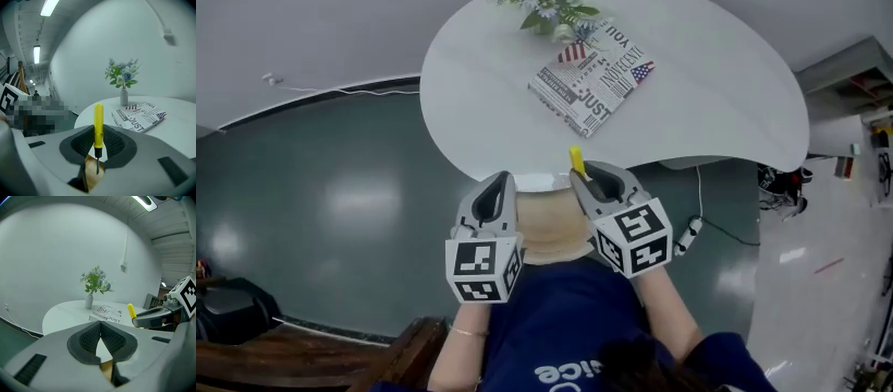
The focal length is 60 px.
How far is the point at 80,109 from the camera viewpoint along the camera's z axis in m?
1.383

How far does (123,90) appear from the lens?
15.23 inches

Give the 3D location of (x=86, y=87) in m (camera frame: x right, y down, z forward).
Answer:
(-0.204, -0.184, 0.958)

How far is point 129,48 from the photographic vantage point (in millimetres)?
401

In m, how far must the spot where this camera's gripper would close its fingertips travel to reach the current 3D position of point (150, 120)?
0.243

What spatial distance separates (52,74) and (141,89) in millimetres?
3078

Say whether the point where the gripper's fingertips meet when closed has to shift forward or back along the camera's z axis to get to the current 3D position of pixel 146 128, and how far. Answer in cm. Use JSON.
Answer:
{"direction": "forward", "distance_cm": 5.9}

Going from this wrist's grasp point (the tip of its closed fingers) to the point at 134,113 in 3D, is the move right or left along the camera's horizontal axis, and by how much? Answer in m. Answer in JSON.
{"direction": "right", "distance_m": 0.189}

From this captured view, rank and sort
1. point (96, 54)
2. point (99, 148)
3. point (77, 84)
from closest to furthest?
point (99, 148) → point (96, 54) → point (77, 84)

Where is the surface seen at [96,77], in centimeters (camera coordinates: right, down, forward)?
(-1.3, -28.1, 75.1)

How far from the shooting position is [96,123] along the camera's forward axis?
10.5cm

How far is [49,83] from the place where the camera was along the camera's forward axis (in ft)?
9.578

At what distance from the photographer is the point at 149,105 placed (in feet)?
0.922

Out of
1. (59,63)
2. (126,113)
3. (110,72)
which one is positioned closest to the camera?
(126,113)

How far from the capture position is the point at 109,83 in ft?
2.215

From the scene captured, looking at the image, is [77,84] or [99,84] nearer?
[99,84]

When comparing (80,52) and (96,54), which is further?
(80,52)

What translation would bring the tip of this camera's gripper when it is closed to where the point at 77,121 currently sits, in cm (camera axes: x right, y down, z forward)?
(-12.6, 10.0, 23.9)

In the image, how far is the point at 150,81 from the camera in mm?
410

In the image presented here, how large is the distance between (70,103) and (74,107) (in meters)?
0.224

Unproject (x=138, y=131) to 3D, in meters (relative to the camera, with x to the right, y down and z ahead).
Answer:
(0.145, 0.121, 0.167)

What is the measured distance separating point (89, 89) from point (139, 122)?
82.0cm

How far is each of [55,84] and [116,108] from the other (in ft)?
9.397

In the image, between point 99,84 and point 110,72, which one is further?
point 99,84

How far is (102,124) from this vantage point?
10.5cm

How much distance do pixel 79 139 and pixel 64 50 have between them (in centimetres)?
172.1

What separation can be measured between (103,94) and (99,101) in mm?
226
